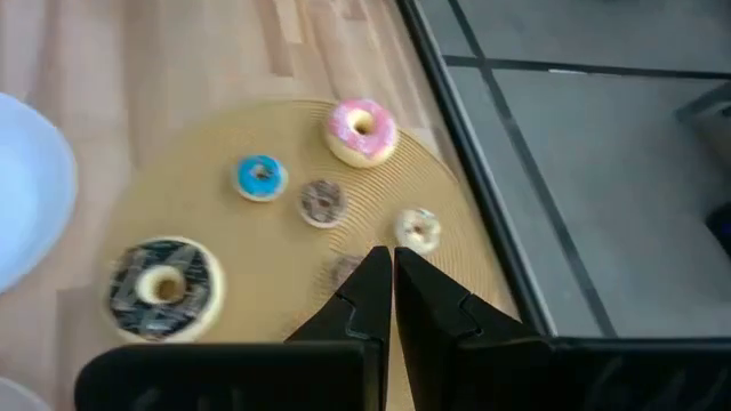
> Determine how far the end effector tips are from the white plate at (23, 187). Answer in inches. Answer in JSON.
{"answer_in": 13.4}
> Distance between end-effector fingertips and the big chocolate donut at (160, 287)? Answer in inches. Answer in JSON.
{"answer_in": 9.6}
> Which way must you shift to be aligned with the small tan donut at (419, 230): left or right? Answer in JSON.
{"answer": "right"}
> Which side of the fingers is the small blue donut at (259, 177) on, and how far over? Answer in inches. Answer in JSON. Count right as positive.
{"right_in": -4.3}
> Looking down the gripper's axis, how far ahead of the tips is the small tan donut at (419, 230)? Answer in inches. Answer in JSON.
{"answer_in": 10.1}
